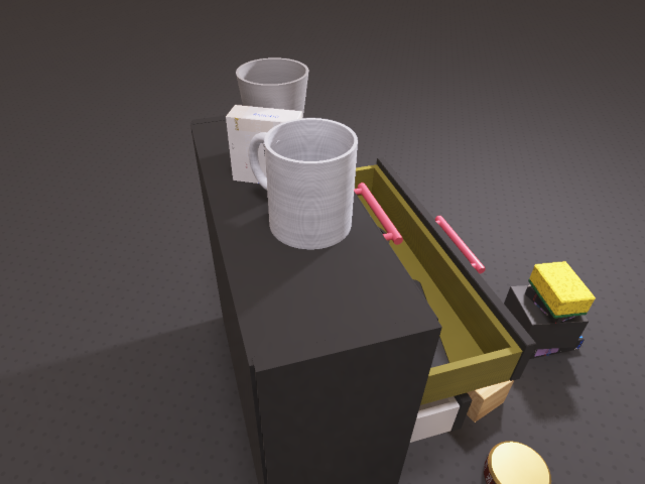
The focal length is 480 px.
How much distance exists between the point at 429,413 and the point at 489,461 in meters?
0.236

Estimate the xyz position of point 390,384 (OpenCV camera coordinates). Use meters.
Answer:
(0.059, 0.126, 0.429)

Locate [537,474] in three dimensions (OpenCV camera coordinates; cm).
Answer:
(30.0, 32.5, 69.2)

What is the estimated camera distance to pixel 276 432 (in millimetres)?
421

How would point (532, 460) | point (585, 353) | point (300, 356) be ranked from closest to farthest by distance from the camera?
point (300, 356)
point (532, 460)
point (585, 353)

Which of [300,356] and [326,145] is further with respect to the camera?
[326,145]

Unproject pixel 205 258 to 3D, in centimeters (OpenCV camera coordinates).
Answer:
(-26.3, 3.7, 106.7)

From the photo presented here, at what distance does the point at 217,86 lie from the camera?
1.799 m

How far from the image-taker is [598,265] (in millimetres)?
1080

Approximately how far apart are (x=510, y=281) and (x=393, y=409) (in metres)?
0.665

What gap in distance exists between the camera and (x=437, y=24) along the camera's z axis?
7.870 ft

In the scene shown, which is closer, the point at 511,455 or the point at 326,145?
the point at 326,145

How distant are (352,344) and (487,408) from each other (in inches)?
19.76

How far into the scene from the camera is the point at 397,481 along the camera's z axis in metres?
0.577

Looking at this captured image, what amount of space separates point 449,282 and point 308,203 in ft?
0.883

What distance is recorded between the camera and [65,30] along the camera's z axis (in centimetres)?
229.4

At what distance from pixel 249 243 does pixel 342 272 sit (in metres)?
0.098

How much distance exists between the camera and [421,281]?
66.1 cm

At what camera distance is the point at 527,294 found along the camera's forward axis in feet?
2.830

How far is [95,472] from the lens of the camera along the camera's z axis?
70.3 cm

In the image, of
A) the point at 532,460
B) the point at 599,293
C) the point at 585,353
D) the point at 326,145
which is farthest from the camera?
the point at 599,293

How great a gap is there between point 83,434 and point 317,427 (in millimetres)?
505

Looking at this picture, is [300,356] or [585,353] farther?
[585,353]
